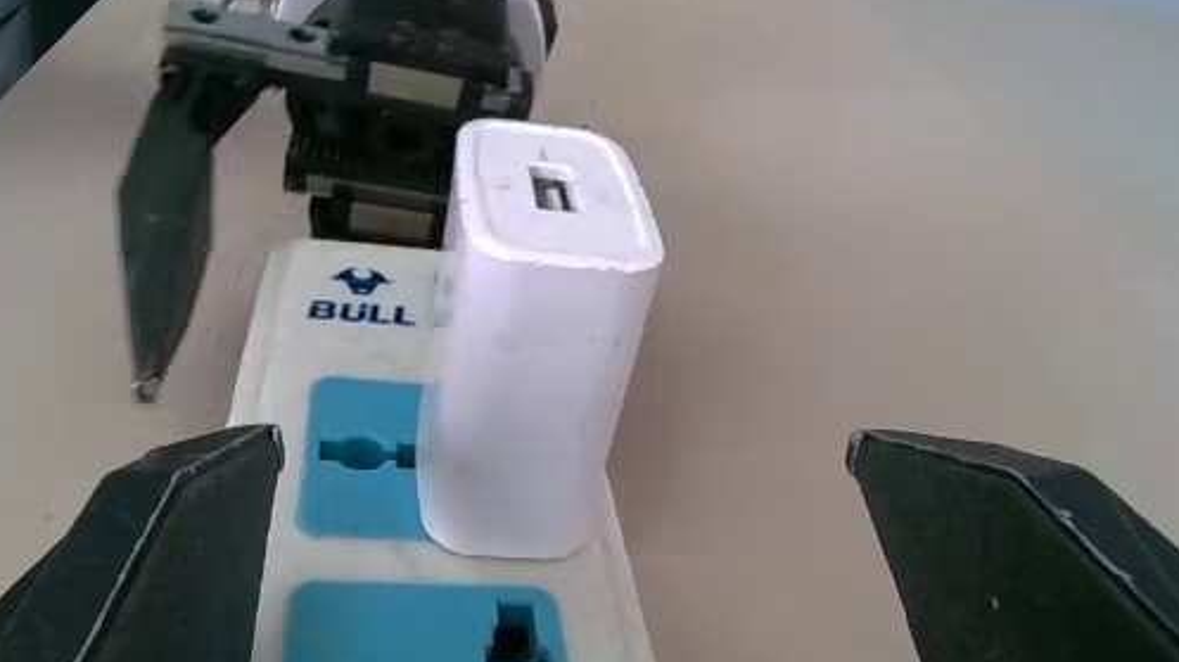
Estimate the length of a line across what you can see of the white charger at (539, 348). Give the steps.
True size ≈ 6.3 cm
Edges: (513, 555), (568, 129)
Apparent size = √((568 − 513)² + (555 − 129)²) = 430 px
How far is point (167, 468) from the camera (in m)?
0.078
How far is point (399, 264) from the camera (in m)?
0.181
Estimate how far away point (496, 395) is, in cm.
12.0
